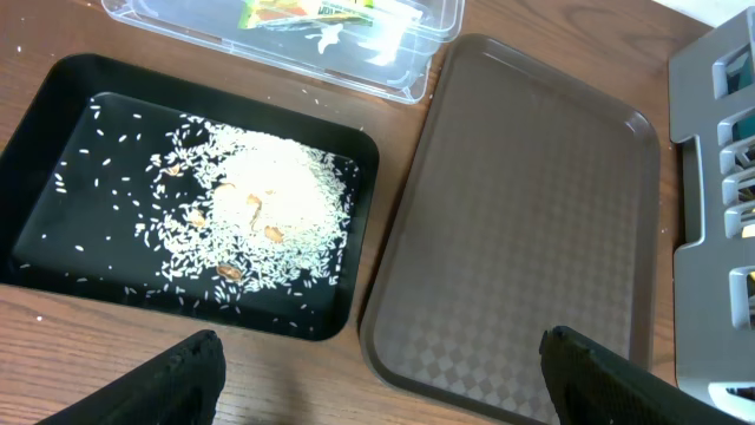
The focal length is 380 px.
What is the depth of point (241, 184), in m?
0.34
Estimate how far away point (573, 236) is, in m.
0.42
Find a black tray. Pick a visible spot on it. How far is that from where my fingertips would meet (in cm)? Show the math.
Where the fingertips would meet: at (376, 348), depth ≈ 9.5 cm
Black tray: at (90, 80), depth ≈ 32.8 cm
Ahead = object depth − fingertip depth = 32.8 − 9.5 = 23.3 cm
Right of the fingertips ≈ -25.0 cm
Down from the fingertips ≈ -14.8 cm
Total distance = √(ahead² + right² + down²) = √(23.3² + (-25.0)² + (-14.8)²) = 37.2 cm
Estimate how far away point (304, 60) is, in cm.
39.3
